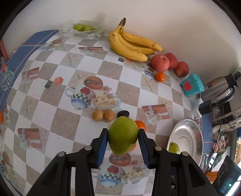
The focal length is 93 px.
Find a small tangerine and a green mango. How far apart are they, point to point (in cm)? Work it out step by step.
Small tangerine: pixel (160, 77), depth ≈ 27.9 cm
Green mango: pixel (123, 136), depth ≈ 10.1 cm
Gap across the image ≈ 18.2 cm
Depth gap = 27.9 - 10.1 = 17.8 cm
Distance = √(gap across the image² + depth gap²) = √(18.2² + 17.8²) = 25.5 cm
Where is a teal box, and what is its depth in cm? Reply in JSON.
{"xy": [192, 87], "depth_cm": 29.3}
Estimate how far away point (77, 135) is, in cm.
17.9
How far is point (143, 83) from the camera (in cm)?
27.8
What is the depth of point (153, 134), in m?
0.23
